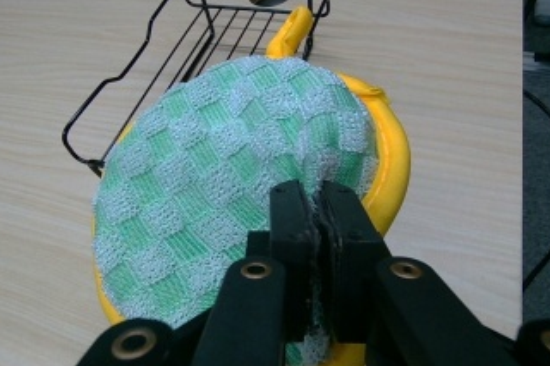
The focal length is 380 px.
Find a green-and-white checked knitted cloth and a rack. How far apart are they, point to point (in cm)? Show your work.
Green-and-white checked knitted cloth: pixel (265, 124), depth ~ 12.5 cm
Rack: pixel (227, 31), depth ~ 38.7 cm
Gap in the image plane ~ 14.9 cm
Depth gap = 38.7 - 12.5 = 26.2 cm
Total distance = sqrt(gap in the image plane**2 + depth gap**2) = sqrt(14.9**2 + 26.2**2) = 30.1 cm
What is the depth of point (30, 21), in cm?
44.9
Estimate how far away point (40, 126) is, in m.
0.35
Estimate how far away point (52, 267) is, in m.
0.27
